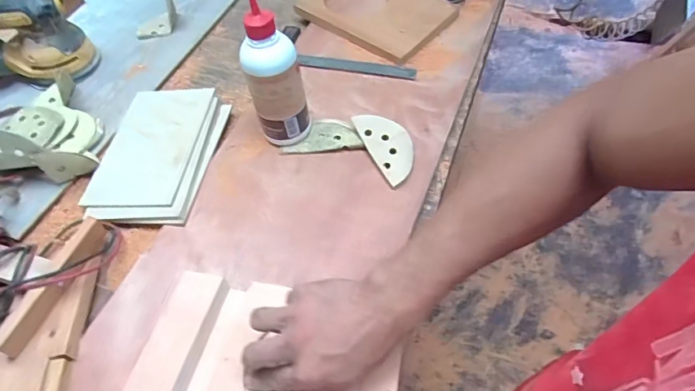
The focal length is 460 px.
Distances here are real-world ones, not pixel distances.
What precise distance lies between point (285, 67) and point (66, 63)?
444mm

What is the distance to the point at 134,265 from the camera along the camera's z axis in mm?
570

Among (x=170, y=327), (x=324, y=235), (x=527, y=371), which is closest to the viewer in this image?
(x=170, y=327)

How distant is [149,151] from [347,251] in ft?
1.05

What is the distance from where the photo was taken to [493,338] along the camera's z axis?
4.331 ft

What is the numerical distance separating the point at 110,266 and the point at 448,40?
2.036 ft

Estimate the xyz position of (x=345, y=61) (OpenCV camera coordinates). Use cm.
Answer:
(-0.3, -22.2, 75.8)

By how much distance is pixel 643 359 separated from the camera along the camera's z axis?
0.906 ft

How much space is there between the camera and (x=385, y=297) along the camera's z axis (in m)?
0.38

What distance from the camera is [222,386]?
424 mm

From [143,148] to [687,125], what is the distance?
62.6cm

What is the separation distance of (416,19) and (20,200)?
0.67 metres

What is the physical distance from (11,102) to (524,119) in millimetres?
1650

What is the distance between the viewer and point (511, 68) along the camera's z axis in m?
2.06

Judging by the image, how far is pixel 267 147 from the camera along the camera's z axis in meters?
0.66

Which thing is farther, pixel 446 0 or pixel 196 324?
pixel 446 0

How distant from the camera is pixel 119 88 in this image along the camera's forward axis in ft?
2.53

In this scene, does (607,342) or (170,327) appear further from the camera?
(170,327)

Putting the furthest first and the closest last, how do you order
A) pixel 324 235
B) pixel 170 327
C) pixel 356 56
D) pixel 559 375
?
pixel 356 56 → pixel 324 235 → pixel 170 327 → pixel 559 375

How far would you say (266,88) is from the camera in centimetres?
57.0

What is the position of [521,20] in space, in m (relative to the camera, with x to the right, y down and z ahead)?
(0.883, -0.888, 2.323)

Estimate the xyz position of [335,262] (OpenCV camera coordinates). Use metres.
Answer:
(-0.014, 0.082, 0.555)

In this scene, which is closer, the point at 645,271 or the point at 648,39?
the point at 645,271
